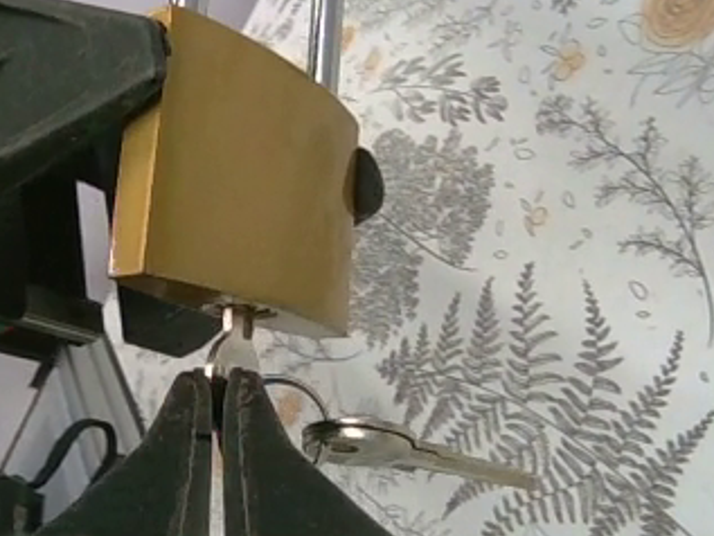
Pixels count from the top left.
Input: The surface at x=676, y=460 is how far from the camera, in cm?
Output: Estimated at 27.7 cm.
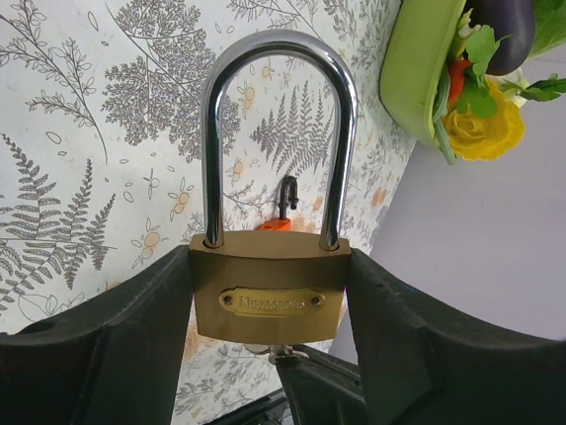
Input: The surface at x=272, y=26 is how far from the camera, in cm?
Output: Estimated at 29.4 cm.
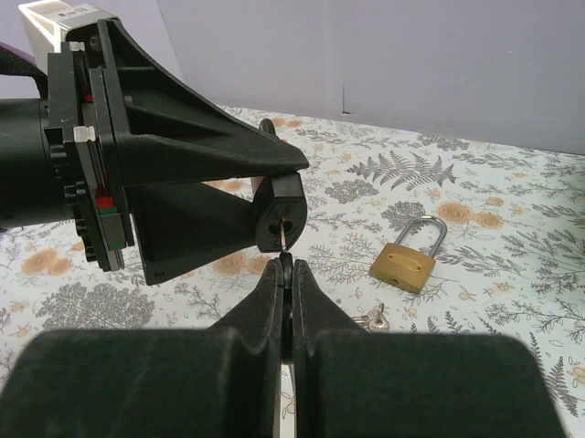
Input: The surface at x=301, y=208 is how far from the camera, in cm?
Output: Estimated at 17.2 cm.
